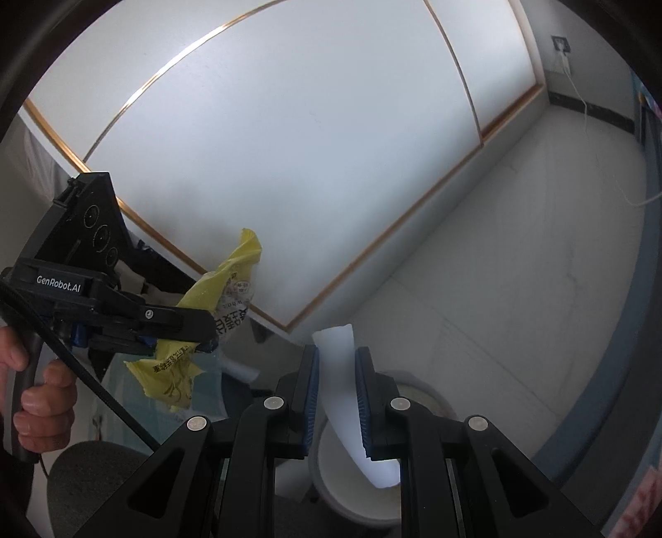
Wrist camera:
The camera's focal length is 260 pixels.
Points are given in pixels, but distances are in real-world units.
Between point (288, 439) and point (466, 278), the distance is 0.599 m.
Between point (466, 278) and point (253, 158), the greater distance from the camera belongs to point (466, 278).
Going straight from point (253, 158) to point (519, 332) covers 0.608 m.
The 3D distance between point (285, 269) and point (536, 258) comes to 0.591 m.
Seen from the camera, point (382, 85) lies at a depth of 0.394 m.
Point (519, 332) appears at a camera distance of 0.427 m.
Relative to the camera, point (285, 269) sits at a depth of 0.526 m.
